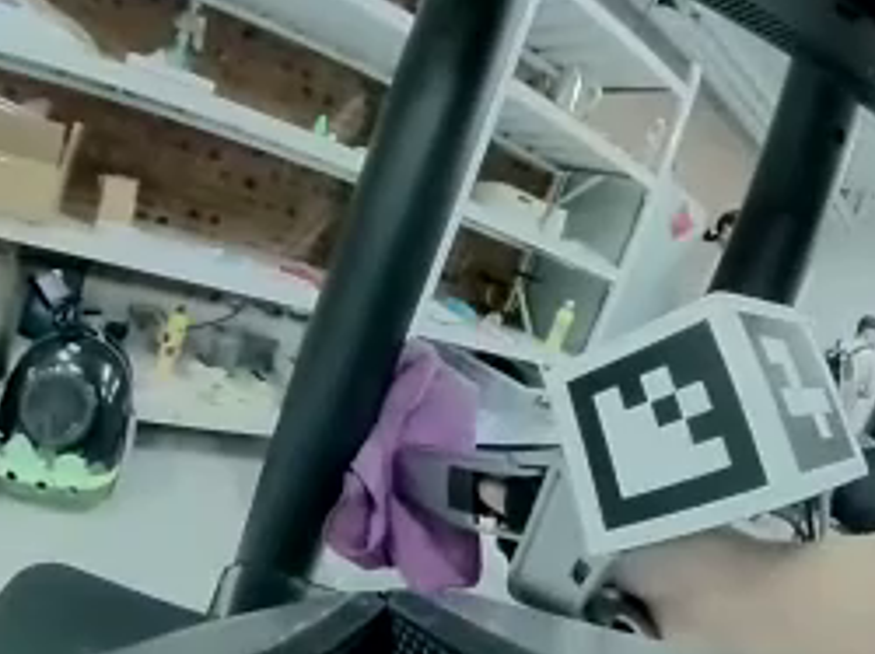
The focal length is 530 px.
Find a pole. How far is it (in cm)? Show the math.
Location: (390, 246)
Endpoints: (340, 228), (436, 261)
Span in the image = √((436 - 340)² + (261 - 228)²) = 102 px
Physical span ≈ 4.9 cm
Distance = focal length × physical span / span in the image = 530 × 4.9 / 102 = 25.5 cm
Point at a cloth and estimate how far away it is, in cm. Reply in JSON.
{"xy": [428, 536], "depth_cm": 25.5}
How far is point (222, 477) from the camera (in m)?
1.580
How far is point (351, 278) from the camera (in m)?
0.251
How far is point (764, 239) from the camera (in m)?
0.252
